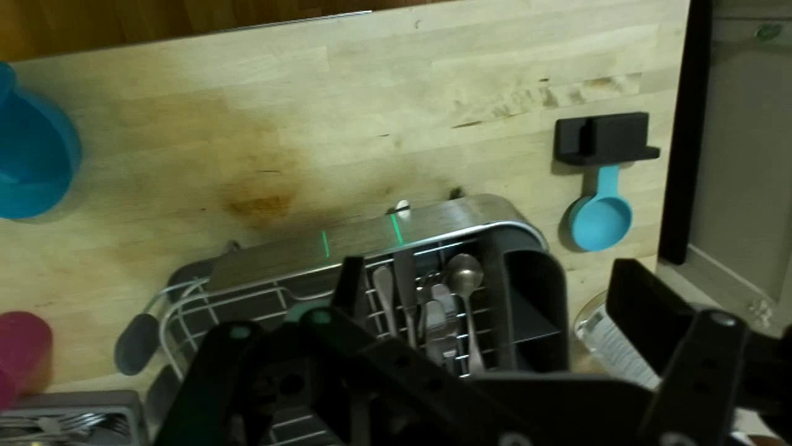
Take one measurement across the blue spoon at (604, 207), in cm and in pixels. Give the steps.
Physical span ≈ 6.4 cm
Opposite edges: (569, 218), (626, 201)
Span in pixels = √((626 - 569)² + (218 - 201)²) = 59 px
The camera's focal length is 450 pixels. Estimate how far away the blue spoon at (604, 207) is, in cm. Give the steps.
Distance from the camera = focal length · physical span / span in pixels = 450 · 6.4 / 59 = 48.8 cm
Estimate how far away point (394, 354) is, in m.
0.093
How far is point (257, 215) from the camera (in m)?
0.488
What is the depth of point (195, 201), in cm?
47.2
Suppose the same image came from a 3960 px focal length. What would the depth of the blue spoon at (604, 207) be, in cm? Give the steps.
Distance from the camera = focal length · physical span / span in pixels = 3960 · 6.4 / 59 = 429.6 cm
